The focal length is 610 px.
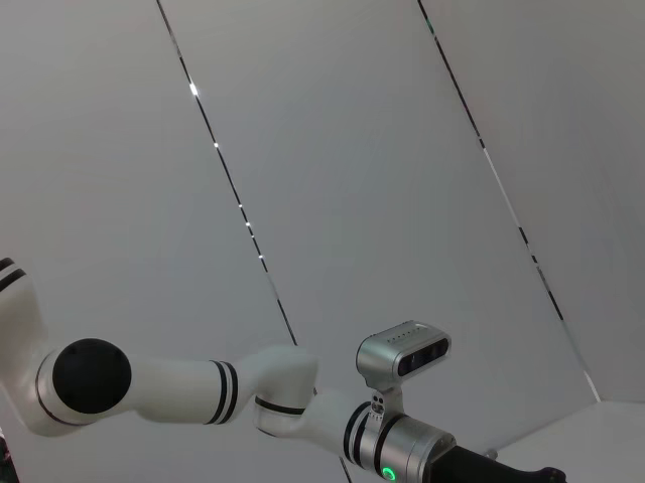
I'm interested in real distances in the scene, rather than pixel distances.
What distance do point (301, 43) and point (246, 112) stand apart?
0.464 ft

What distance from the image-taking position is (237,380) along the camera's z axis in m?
0.541

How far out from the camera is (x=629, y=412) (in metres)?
0.898

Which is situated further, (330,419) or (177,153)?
(177,153)

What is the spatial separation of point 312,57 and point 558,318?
0.579 m

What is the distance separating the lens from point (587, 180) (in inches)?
32.66

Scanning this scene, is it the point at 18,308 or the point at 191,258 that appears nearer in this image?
the point at 18,308

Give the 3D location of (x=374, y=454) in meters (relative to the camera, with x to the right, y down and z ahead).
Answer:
(0.038, 0.177, 0.512)

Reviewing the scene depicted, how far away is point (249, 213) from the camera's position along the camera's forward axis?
3.068ft

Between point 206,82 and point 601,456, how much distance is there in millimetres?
758

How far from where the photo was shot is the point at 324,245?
95.2 centimetres

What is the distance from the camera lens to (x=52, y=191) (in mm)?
882

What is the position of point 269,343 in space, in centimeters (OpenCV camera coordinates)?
(-9.0, 15.2, 92.1)

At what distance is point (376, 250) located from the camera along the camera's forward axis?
0.965 metres

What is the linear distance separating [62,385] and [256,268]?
487mm

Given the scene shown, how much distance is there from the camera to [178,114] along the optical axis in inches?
36.33

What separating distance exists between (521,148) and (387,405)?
1.799 feet

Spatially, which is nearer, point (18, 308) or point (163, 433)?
point (18, 308)

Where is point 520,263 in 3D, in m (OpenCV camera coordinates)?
(0.311, 0.033, 0.998)

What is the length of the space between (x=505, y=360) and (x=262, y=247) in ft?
1.410

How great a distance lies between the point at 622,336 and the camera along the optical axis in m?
0.893
